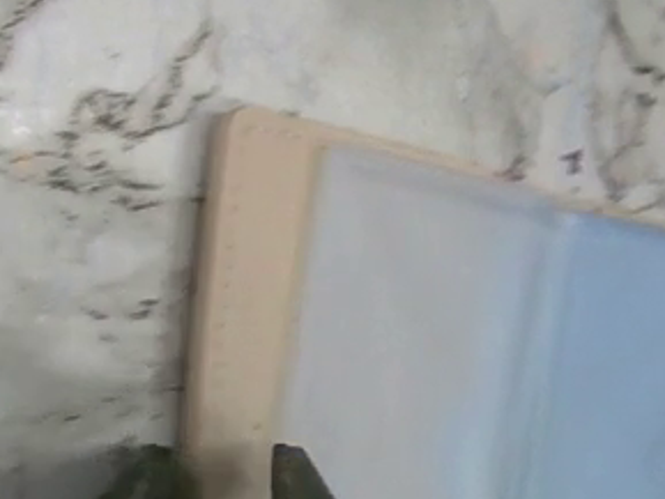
Now find how far the spot at pixel (x=424, y=435) is from the spot at pixel (x=640, y=258). In inches, please. Answer in JSON.
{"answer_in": 2.8}
Is the spot at pixel (x=640, y=258) or the spot at pixel (x=164, y=185) the nearer one? Answer in JSON.
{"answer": "spot at pixel (x=164, y=185)"}
What's the distance to the spot at pixel (x=268, y=440) from the camera position, in inches? Answer in JSON.
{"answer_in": 6.2}
I want to know how far the spot at pixel (x=507, y=442) is from the camera. In inches, please. Answer in JSON.
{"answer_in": 7.7}
camera to the spot at pixel (x=599, y=300) distance pls
In inches, please. Answer in JSON.
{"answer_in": 8.4}
Give the range difference of the spot at pixel (x=424, y=435) relative to the spot at pixel (x=10, y=454). In inches, please. Answer in JSON.
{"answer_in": 1.9}
